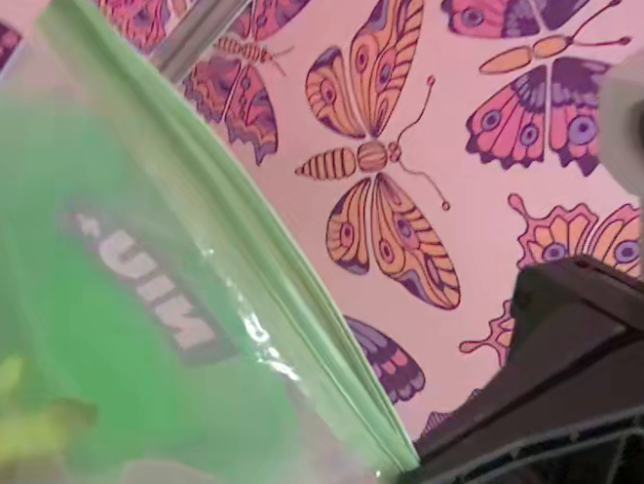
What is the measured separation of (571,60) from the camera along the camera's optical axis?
71.6cm

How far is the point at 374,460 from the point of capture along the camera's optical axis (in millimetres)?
178

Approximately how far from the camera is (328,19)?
80.5cm

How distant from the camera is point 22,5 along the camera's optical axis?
0.634 metres

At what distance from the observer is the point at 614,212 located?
703mm

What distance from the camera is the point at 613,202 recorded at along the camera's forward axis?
2.305ft

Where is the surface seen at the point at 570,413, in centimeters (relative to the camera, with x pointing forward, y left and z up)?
(19.1, -6.4, -4.4)

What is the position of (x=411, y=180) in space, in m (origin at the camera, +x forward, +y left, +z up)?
(0.772, -0.088, 0.058)

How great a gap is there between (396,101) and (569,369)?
0.600 meters

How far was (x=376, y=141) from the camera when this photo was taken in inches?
30.97

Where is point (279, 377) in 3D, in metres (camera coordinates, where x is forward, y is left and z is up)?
(0.167, 0.012, -0.033)

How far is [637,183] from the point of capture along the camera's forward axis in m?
0.196

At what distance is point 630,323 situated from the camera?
214mm
